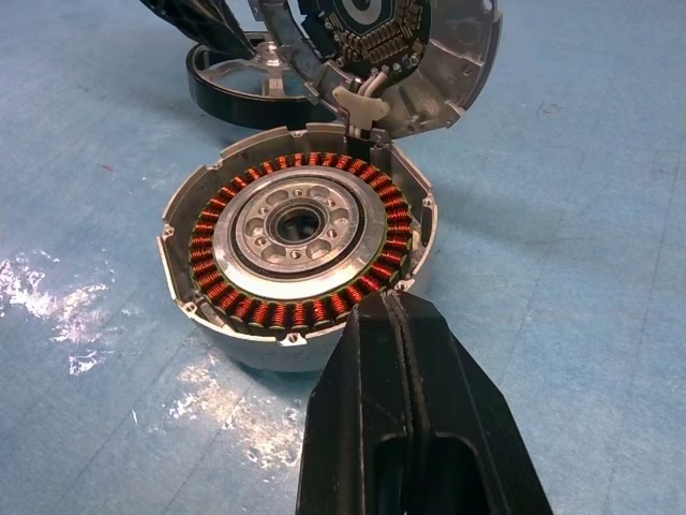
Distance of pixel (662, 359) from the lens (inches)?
about 5.6 inches
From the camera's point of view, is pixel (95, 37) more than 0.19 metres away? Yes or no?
yes
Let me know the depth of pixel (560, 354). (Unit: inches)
about 5.8 inches
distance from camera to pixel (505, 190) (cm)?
about 19.2 centimetres
